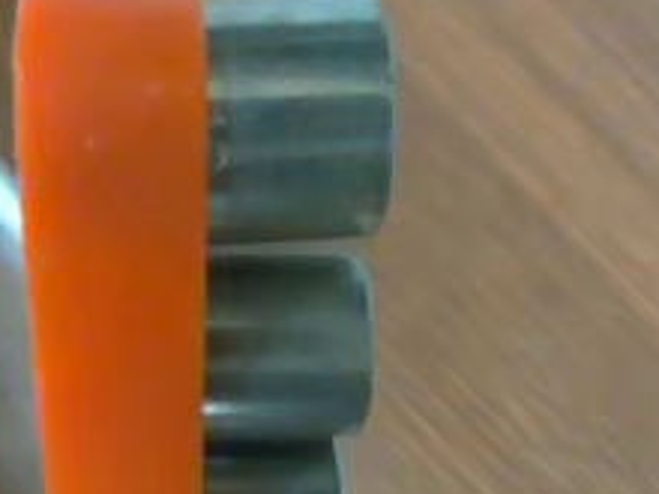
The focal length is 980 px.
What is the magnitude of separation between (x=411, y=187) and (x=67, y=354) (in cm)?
32.6

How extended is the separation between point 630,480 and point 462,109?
0.156 metres

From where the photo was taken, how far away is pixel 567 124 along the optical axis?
0.398 metres

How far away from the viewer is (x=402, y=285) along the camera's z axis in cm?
37.5

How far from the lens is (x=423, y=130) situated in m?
0.384

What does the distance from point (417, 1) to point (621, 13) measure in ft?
0.269

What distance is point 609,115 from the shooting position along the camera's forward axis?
0.402 meters

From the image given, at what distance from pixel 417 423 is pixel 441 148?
0.344 feet

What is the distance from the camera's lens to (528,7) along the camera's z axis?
40.0cm

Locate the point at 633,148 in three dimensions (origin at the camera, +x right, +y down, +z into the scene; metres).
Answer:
(0.115, -0.037, 0.403)

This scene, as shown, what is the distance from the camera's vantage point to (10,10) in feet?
1.156

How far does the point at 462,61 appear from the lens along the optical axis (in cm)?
39.1

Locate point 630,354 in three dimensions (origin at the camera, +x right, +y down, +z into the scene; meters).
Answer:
(0.113, 0.042, 0.393)

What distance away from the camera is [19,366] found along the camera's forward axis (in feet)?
1.114

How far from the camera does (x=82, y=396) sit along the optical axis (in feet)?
0.197

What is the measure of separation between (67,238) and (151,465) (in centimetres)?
1.7

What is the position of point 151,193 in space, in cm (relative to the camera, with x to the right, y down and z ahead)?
(-1.1, -0.3, 5.7)

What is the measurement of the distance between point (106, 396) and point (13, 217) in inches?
11.76
